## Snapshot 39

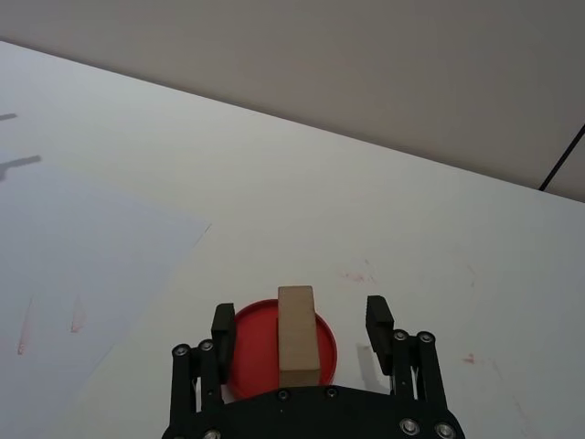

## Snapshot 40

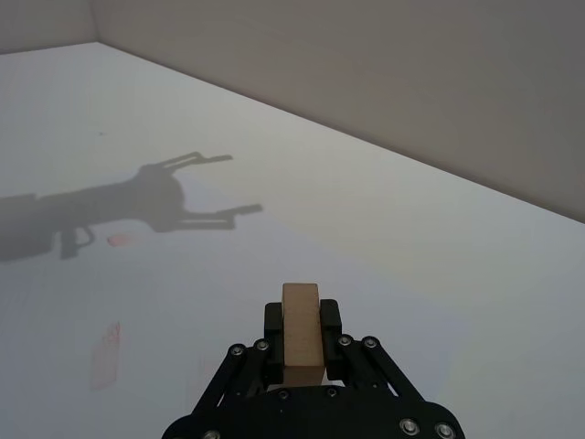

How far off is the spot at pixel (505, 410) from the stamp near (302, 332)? ~5.4 inches
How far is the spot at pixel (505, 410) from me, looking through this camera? The camera is 7.9 inches from the spot at pixel (505, 410).
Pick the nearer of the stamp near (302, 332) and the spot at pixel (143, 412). The stamp near (302, 332) is closer to the camera.
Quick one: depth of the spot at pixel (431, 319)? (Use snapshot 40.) It's about 9.4 inches away.
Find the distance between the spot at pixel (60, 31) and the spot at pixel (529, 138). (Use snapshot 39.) approx 22.1 inches
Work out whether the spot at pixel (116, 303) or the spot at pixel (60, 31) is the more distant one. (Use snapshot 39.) I'd go with the spot at pixel (60, 31).
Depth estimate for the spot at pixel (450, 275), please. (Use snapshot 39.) Looks like 11.0 inches.
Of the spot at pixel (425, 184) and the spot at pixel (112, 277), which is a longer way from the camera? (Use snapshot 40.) The spot at pixel (425, 184) is the farther one.
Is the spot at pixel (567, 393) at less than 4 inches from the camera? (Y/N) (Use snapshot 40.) N.
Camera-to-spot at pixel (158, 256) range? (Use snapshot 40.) It's 10.2 inches away.
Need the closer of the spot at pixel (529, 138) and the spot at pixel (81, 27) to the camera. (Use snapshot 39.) That would be the spot at pixel (529, 138).
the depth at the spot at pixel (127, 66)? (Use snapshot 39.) Close to 17.8 inches.
